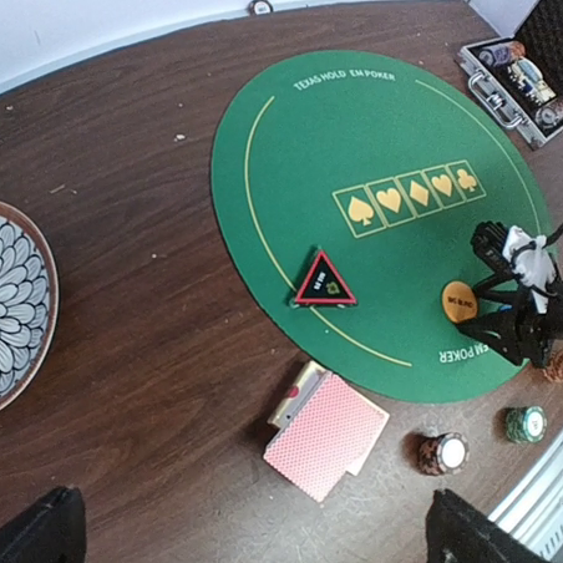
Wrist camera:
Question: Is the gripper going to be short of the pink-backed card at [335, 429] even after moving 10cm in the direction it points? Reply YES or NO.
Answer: YES

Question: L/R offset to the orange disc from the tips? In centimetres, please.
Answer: 23.0cm right

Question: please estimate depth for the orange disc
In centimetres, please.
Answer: Approximately 42.5cm

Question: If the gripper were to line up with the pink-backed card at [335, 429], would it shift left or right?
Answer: Right

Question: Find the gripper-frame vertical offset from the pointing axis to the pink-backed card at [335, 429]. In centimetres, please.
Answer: 14.5cm down

